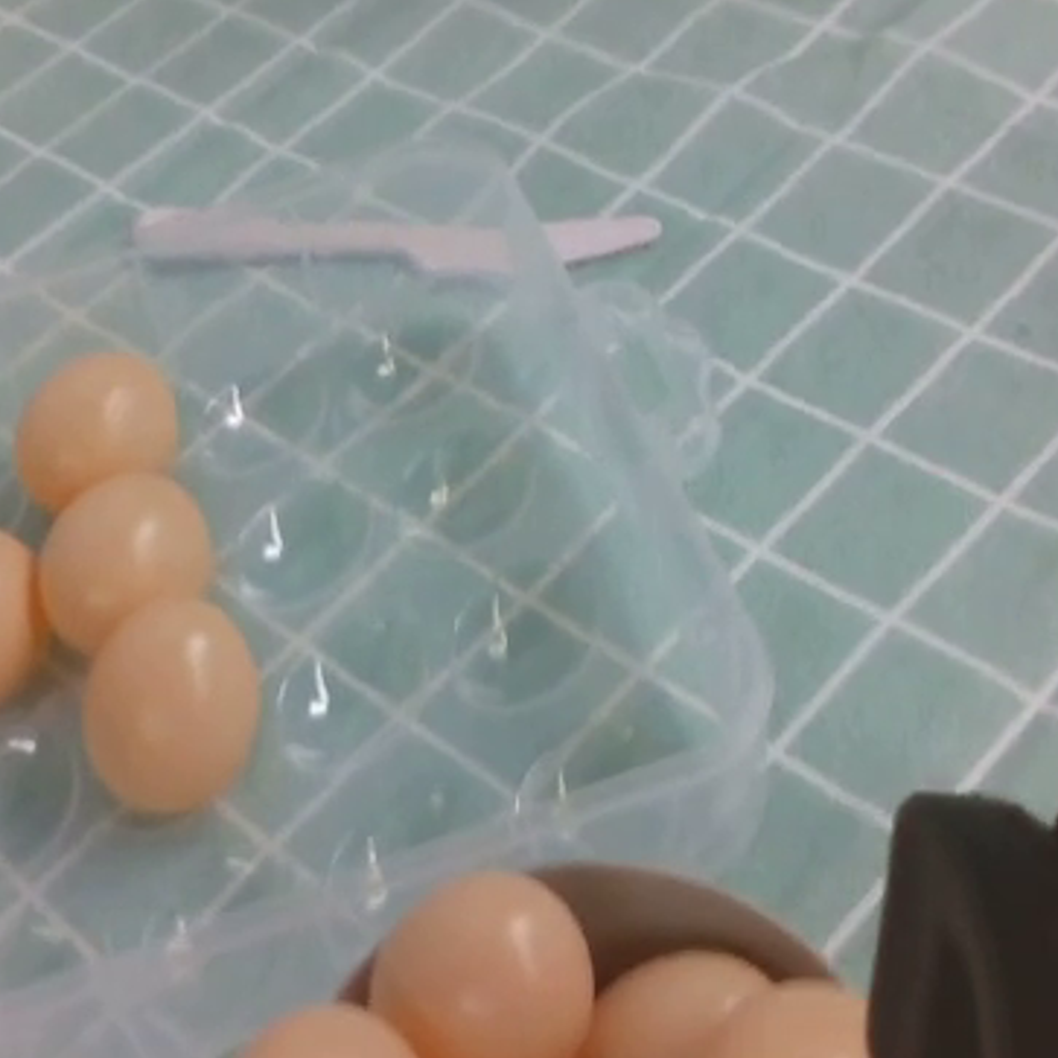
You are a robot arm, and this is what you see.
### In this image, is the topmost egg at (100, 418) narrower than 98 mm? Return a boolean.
true

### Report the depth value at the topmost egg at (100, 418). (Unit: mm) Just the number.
475

